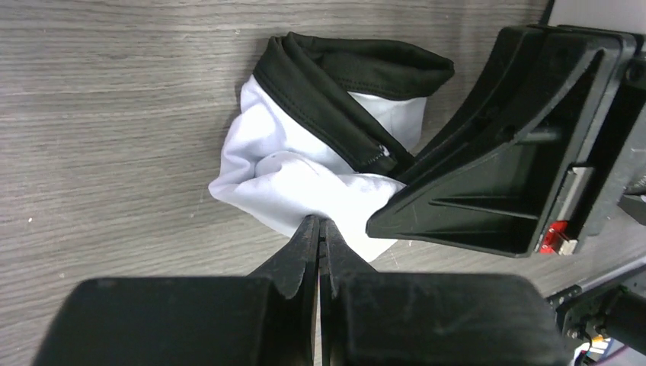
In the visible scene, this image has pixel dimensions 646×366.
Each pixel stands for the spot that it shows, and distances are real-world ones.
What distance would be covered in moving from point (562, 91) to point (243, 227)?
16.3 cm

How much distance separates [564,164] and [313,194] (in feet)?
0.347

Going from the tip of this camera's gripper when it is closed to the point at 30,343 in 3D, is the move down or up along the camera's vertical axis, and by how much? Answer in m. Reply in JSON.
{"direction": "down", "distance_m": 0.059}

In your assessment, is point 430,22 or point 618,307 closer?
point 430,22

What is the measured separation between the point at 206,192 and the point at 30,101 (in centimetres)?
8.1

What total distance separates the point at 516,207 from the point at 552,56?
6.7cm

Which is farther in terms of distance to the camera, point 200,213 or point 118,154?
point 200,213

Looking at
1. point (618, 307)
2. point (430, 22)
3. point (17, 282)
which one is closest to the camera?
point (17, 282)

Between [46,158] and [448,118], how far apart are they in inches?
9.19

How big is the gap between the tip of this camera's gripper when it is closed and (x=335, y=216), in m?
0.010

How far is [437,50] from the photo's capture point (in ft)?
0.713

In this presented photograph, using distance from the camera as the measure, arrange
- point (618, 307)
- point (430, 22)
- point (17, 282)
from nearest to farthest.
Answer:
1. point (17, 282)
2. point (430, 22)
3. point (618, 307)

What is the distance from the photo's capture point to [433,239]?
170 mm

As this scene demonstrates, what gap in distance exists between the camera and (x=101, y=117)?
0.485 ft

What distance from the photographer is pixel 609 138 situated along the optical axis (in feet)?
0.433

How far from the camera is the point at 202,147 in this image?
16.9 cm

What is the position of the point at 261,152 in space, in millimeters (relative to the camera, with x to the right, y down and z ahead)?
(-31, -17, 165)

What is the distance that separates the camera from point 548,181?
143mm

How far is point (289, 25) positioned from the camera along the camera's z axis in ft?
0.567

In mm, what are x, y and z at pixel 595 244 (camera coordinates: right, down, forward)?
(316, 69, 377)

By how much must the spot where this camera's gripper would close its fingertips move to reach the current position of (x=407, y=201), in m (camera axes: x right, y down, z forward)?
(0.044, -0.010, 0.011)

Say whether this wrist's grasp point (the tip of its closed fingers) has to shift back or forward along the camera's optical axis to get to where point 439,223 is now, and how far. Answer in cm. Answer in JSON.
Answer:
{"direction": "forward", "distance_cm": 1.9}

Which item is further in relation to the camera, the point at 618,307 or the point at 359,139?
the point at 618,307

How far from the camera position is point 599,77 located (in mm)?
118

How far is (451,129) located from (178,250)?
15.9 centimetres

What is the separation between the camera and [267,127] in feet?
0.537

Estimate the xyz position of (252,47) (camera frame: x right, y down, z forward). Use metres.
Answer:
(-0.036, -0.070, 0.168)
